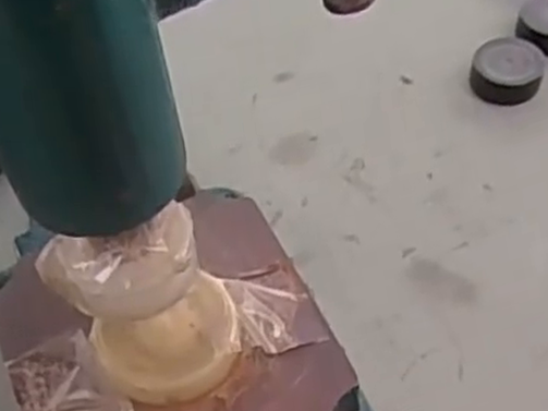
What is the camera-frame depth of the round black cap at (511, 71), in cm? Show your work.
Opposite edges: (469, 71), (544, 71)
Physical span parallel to the image plane ≈ 3.5 cm
Apparent span = 544 - 469 = 75 px
Focal length ≈ 800 px
Depth = focal length * physical span / apparent span = 800 * 3.5 / 75 = 37.3 cm
